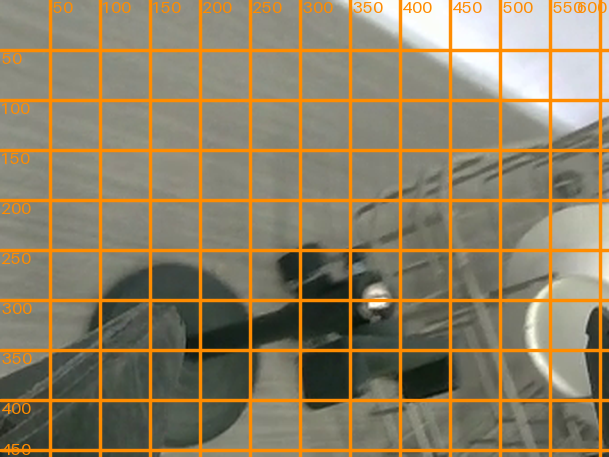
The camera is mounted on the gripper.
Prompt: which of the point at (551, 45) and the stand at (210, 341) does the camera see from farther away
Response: Measured from the camera, the farther of the point at (551, 45) and the stand at (210, 341) is the point at (551, 45).

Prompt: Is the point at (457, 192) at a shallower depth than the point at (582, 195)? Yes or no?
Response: Yes.

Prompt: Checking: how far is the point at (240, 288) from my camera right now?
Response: The estimated depth of the point at (240, 288) from the camera is 491 millimetres.

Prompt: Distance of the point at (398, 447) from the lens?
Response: The estimated depth of the point at (398, 447) from the camera is 545 millimetres.

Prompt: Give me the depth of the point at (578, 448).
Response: Seen from the camera, the point at (578, 448) lies at a depth of 672 millimetres.

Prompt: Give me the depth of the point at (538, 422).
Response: The point at (538, 422) appears at a camera distance of 652 millimetres.

